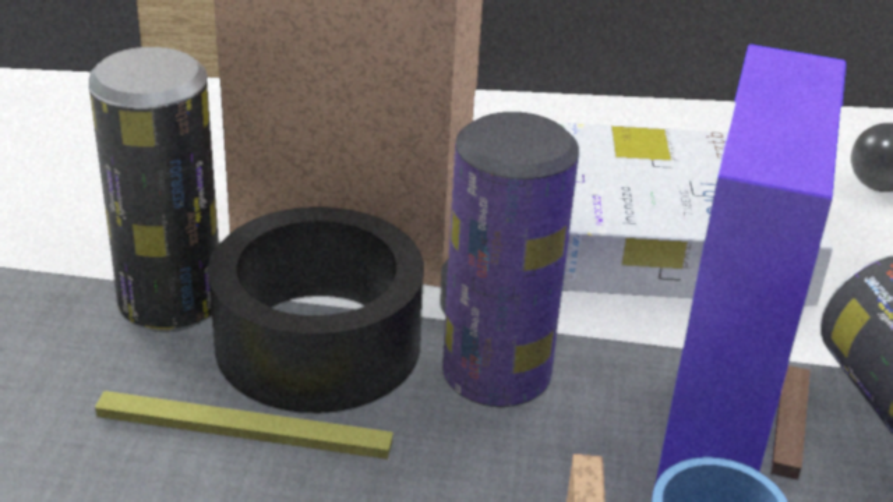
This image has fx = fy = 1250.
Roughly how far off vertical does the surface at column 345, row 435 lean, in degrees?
89°

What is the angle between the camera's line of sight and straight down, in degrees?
55°

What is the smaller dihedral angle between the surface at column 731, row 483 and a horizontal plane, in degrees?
89°

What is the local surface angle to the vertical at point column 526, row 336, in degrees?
0°

